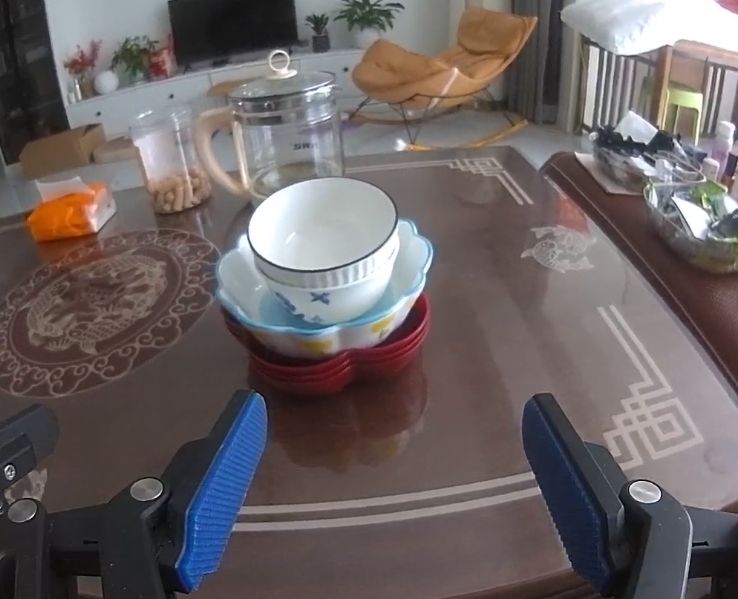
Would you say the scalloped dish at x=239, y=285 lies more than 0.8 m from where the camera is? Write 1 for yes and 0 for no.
0

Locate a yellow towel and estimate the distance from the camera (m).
There isn't a yellow towel in this view.

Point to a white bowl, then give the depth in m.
x=324, y=240, 0.35 m

